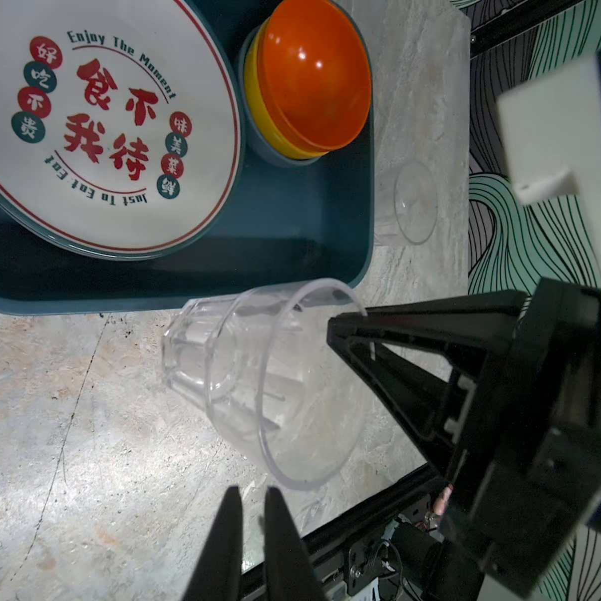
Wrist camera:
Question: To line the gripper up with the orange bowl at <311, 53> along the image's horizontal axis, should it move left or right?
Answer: Right.

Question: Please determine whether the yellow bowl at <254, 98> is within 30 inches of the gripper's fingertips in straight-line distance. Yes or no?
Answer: Yes.

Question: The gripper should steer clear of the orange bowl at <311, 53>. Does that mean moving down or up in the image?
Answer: Down.

